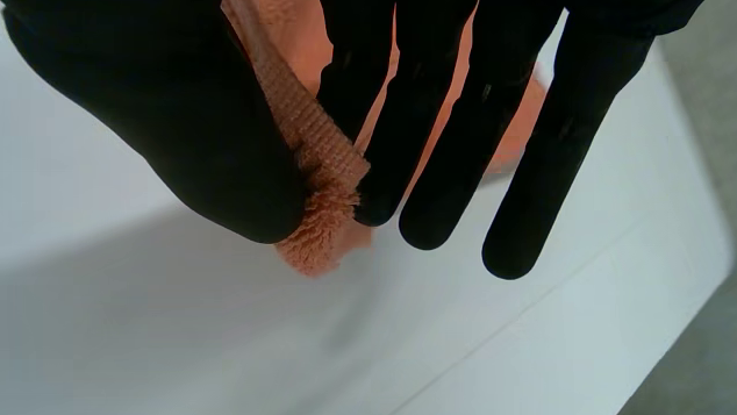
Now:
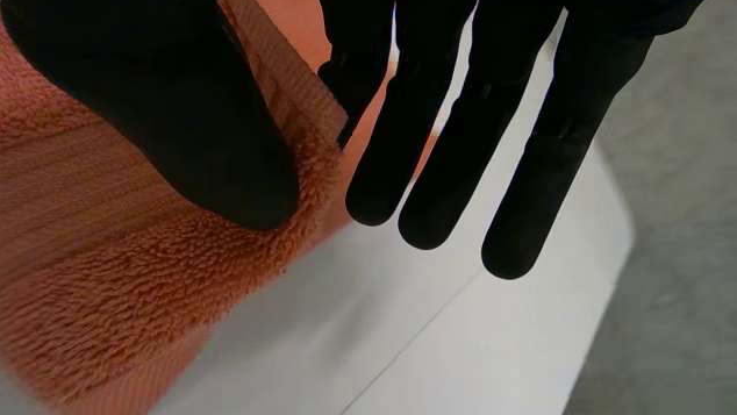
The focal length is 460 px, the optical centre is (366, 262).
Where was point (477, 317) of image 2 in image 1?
[535, 335]
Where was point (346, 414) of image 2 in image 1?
[413, 399]
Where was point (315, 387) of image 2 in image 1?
[392, 377]
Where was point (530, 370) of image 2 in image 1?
[581, 385]
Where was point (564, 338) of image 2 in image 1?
[623, 361]
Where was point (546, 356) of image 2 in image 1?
[601, 375]
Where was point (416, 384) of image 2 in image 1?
[472, 384]
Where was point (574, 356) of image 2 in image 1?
[632, 378]
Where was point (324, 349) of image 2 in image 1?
[402, 350]
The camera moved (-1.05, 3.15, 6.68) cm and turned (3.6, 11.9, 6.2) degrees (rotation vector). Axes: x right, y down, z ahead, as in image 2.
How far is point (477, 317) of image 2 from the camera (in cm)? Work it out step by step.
Match in image 1: (535, 335)
Lens distortion: small
Without the rotation = (535, 335) rotated by (-3.6, -11.9, -6.2) degrees = (442, 347)
Disparity in x = 442 - 477 = -35 px
Pixels from centre = 442 - 366 = 76 px
Depth = (focal length * move right - pixels from centre * move ahead) / disparity = (460 * (-1.05) - 76 * 6.68) / (-35) = (-483 - 507.68) / (-35) = -990.68 / (-35) = 28.3 cm
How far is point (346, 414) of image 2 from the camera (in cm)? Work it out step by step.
Match in image 1: (413, 399)
Lens distortion: small
Without the rotation = (413, 399) rotated by (-3.6, -11.9, -6.2) degrees = (334, 430)
Disparity in y = 430 - 414 = 16 px
Pixels from centre = 430 - 262 = 168 px
Depth = (focal length * move down - pixels from centre * move ahead) / disparity = (460 * 3.15 - 168 * 6.68) / 16 = (1449 - 1122.24) / 16 = 326.76 / 16 = 20.4 cm
